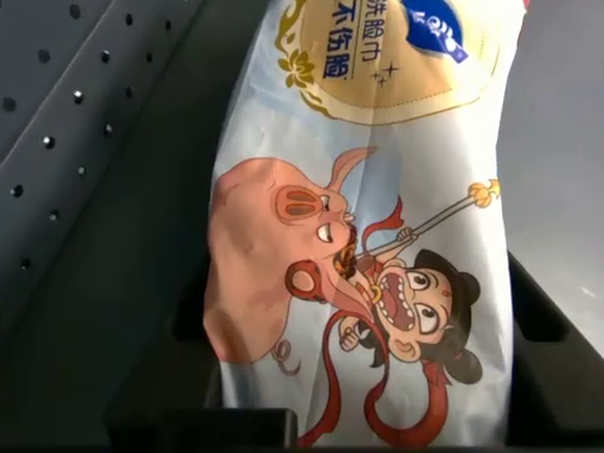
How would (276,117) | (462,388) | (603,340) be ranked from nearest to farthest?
(462,388), (276,117), (603,340)

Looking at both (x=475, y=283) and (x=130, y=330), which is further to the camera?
(x=130, y=330)

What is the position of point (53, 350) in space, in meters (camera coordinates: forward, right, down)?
(0.193, -0.114, 0.057)

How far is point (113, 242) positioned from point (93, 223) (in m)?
0.01

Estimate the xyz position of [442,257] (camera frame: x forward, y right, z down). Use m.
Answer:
(0.095, 0.033, 0.007)

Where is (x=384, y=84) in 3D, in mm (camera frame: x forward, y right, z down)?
(111, 22, -38)

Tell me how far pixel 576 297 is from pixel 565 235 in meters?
0.03

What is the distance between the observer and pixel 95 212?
0.21m

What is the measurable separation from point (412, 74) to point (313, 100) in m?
0.03

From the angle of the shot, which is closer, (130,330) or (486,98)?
(486,98)

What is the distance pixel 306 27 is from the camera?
0.12m

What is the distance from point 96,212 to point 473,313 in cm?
18.9

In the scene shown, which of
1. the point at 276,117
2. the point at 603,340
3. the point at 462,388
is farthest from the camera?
the point at 603,340

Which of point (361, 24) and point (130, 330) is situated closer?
point (361, 24)

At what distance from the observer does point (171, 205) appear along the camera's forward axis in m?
0.21

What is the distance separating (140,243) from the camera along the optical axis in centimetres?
20.8

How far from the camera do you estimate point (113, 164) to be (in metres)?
0.22

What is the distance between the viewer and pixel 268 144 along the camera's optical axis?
4.36 inches

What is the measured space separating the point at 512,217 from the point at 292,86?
0.405 feet

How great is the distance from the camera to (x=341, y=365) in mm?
90

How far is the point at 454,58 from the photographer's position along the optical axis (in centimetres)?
10.7

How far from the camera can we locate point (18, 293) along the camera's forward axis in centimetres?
19.1

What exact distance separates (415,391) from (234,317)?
4.3 cm
